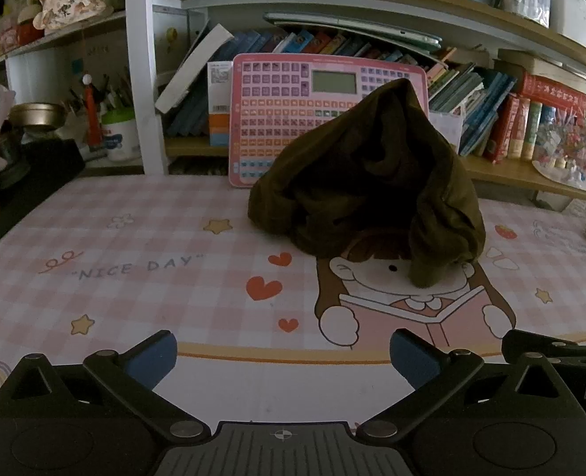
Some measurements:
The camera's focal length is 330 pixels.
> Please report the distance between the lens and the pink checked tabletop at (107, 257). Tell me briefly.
33.3 centimeters or so.
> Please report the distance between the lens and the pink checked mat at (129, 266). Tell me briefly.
32.3 centimeters or so.
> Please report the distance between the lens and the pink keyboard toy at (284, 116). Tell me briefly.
46.9 centimeters or so.
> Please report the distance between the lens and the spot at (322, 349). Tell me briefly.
24.6 centimeters or so.
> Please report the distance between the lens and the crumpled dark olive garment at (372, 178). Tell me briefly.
32.9 centimeters or so.
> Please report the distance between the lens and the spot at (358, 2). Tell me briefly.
46.2 centimeters or so.
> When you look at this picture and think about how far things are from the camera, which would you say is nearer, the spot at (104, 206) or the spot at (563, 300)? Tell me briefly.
The spot at (563, 300) is closer to the camera.
